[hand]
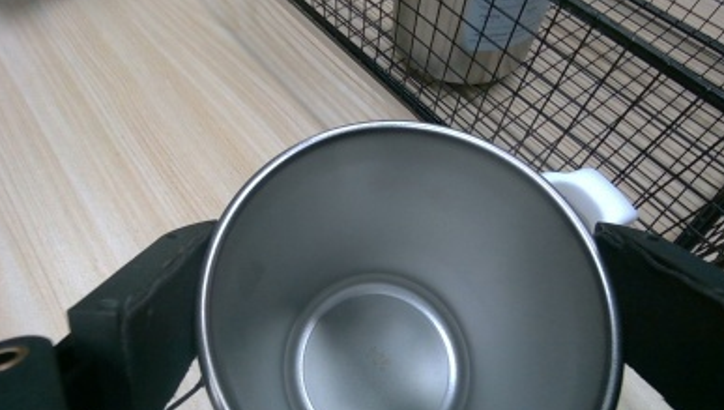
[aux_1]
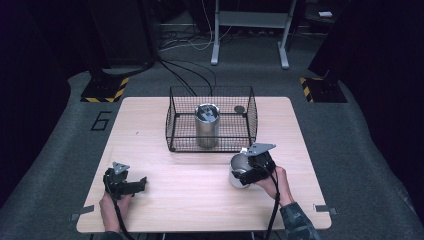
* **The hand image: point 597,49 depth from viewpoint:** 0.28m.
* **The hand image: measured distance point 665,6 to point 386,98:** 0.24m.
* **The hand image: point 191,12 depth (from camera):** 0.29m.
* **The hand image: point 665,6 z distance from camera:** 0.31m.
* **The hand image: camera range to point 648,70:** 0.27m.
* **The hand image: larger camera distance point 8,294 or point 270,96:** Point 270,96.
